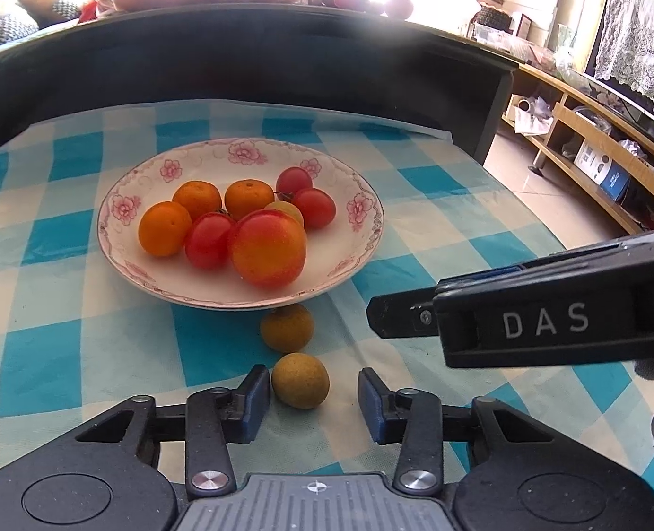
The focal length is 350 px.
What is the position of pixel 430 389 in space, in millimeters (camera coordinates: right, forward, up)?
(55, 174, -65)

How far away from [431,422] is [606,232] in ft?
4.571

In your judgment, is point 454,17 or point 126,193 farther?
point 454,17

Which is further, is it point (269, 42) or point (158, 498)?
point (269, 42)

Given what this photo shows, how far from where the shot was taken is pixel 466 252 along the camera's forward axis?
263 mm

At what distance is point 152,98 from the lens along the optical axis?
0.964ft

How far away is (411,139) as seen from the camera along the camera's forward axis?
1.304 feet

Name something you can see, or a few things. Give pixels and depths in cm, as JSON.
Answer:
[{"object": "flowered plate", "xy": [355, 258], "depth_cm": 19.6}, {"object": "big peach", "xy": [269, 248], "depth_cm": 17.6}, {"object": "blue-and-cream tablecloth", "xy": [57, 334], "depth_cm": 15.5}]

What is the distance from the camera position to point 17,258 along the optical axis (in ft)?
0.601

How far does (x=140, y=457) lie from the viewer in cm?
6.6

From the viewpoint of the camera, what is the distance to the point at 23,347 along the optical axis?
0.141 meters

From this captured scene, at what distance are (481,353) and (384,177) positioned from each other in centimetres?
26.7

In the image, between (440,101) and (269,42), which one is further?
(440,101)

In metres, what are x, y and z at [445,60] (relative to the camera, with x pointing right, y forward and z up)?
(0.141, 0.354, 0.246)

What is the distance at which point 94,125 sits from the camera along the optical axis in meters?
0.279

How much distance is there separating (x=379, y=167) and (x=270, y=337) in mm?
231

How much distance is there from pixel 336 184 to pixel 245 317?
5.07 inches

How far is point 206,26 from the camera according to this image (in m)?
0.257
